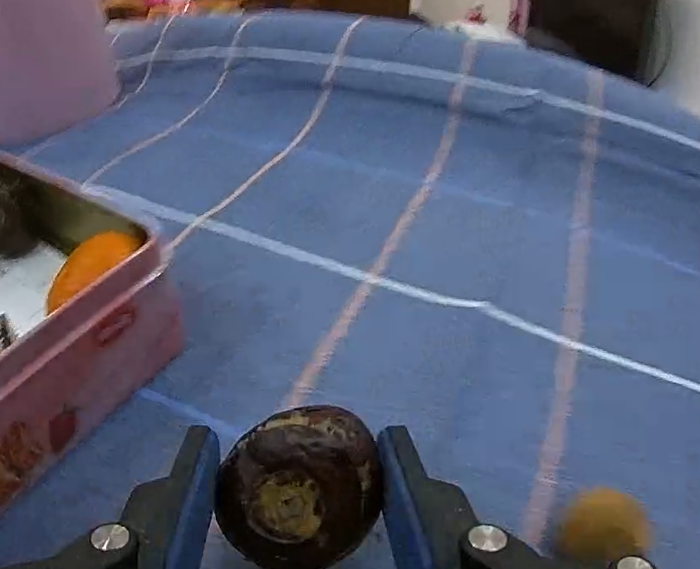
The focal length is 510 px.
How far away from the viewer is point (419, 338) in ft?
0.637

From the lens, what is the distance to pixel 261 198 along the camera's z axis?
0.265 metres

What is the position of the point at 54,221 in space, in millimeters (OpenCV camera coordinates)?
(-141, -32, 214)

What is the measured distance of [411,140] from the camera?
1.015ft

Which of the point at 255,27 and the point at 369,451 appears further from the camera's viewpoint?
the point at 255,27

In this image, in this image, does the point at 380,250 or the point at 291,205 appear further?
the point at 291,205

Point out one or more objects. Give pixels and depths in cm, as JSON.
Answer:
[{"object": "dark round fruit", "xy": [296, 502], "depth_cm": 10.1}, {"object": "blue checked cloth", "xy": [537, 235], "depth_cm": 25.3}, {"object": "lilac jug", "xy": [6, 11], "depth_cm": 27.0}, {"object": "small tan fruit", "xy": [604, 523], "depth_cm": 11.7}]

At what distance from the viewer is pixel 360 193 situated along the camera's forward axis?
27.2 centimetres

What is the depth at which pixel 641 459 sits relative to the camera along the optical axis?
0.508ft

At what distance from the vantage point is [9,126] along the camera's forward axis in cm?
32.1

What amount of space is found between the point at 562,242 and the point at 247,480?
208mm

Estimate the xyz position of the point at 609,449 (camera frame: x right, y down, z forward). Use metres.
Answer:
(0.094, 0.057, 0.158)

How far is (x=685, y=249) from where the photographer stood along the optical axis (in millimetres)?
253

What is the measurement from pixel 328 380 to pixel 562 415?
86mm

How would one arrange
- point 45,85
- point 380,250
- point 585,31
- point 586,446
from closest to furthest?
point 586,446
point 380,250
point 45,85
point 585,31

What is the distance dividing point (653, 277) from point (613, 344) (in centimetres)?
6.7

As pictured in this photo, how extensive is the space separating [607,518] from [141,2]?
3.558m

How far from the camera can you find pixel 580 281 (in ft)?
0.746
